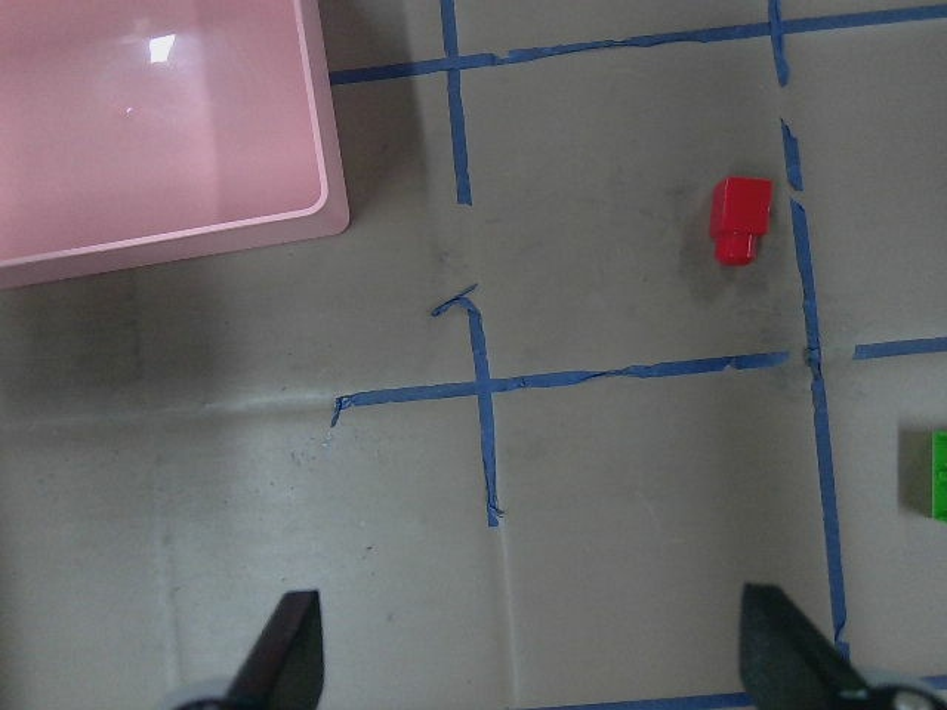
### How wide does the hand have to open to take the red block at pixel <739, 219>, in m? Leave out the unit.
0.037

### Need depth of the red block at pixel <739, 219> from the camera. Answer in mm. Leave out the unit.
464

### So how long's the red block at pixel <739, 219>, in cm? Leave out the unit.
5.9

